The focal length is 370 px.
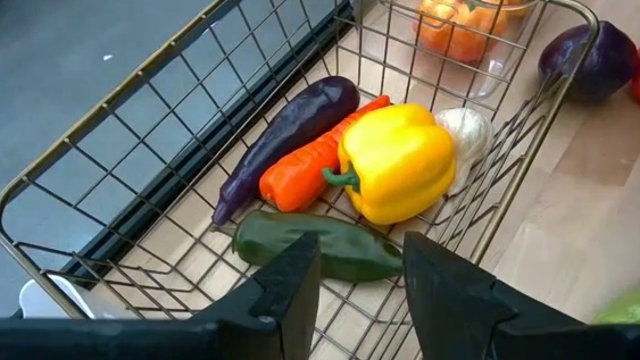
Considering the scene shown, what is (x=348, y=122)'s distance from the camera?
0.302m

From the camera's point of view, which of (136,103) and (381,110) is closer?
(381,110)

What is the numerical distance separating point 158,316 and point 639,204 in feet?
1.234

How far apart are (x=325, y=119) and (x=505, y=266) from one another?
6.94 inches

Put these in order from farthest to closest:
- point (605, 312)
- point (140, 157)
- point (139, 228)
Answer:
point (140, 157), point (139, 228), point (605, 312)

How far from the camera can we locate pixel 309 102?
0.302 meters

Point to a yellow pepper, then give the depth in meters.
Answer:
(400, 159), 0.235 meters

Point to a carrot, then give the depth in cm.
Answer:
(309, 166), 27.9 cm

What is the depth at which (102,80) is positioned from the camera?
1446mm

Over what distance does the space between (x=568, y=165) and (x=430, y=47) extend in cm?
16.4

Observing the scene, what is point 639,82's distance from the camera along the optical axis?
11.83 inches

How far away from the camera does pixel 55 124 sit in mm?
1368

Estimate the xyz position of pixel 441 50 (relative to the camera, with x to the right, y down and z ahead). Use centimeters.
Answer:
(11.6, -12.3, 34.7)

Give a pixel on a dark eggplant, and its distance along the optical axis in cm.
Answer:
[288, 136], 29.7 cm

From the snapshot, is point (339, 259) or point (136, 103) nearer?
point (339, 259)

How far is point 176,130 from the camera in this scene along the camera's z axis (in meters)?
1.307

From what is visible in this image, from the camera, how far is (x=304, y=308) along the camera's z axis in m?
0.076

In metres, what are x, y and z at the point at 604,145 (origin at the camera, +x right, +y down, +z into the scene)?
(0.236, -0.028, 0.297)

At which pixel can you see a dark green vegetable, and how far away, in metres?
(347, 253), 0.254 metres

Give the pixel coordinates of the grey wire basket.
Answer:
(99, 159)

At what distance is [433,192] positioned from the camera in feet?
0.811

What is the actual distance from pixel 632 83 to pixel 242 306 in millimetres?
391
